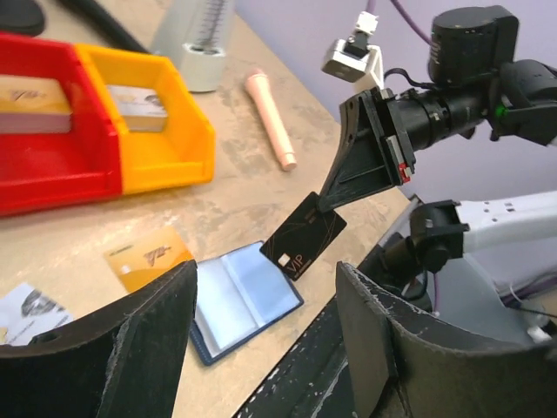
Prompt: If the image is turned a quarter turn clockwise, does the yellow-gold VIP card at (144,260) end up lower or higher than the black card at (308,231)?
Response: Higher

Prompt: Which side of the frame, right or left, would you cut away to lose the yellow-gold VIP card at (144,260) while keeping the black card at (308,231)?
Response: Left

